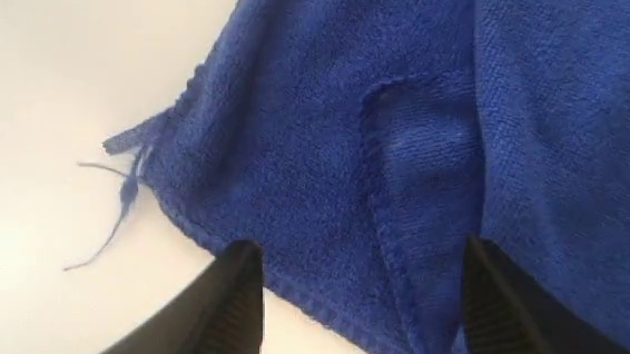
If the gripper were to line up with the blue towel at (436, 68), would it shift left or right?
right
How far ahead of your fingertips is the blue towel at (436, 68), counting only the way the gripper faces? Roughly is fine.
6 centimetres
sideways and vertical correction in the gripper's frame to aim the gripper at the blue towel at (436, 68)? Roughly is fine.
2 centimetres to the right; 3 centimetres up
